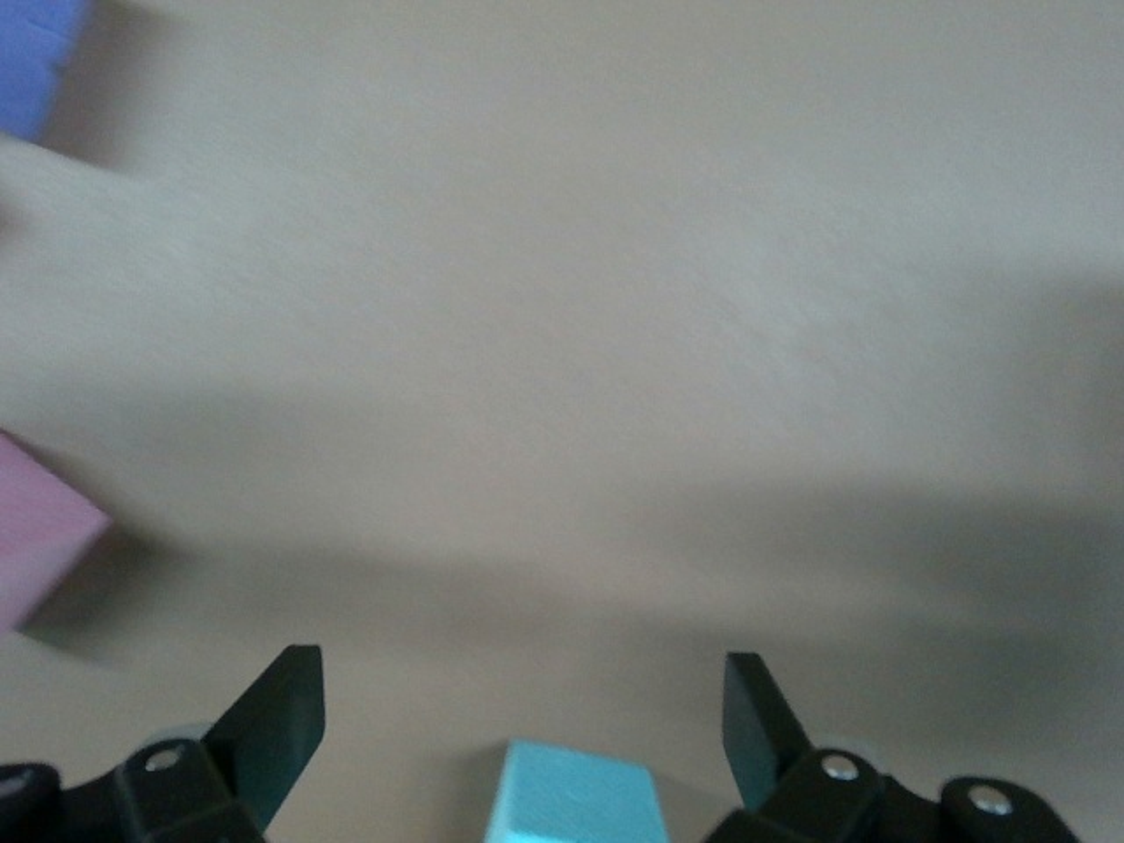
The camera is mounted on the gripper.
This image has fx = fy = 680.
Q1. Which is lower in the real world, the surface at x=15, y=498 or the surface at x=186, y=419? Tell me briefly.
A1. The surface at x=186, y=419 is lower.

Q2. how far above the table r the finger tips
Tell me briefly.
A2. The tips are 11.0cm up.

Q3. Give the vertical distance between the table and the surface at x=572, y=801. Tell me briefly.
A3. Its height is 4.2cm.

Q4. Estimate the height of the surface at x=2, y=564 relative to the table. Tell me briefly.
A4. Its height is 4.7cm.

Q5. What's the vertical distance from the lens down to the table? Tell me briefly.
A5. It's 26.7cm up.

